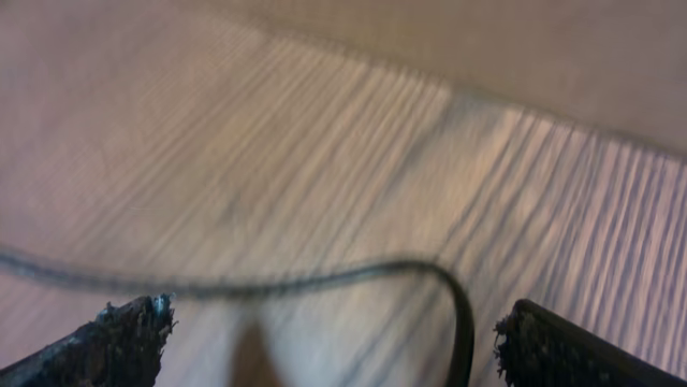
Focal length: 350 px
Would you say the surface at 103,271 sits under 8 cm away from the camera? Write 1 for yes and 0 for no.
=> 0
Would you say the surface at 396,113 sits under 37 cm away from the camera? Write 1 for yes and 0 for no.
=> 1
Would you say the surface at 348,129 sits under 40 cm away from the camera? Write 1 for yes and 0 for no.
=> 1
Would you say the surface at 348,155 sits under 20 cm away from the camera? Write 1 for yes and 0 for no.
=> 1
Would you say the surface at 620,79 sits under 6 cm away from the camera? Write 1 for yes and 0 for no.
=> 0
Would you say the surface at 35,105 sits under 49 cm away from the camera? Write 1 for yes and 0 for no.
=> 1
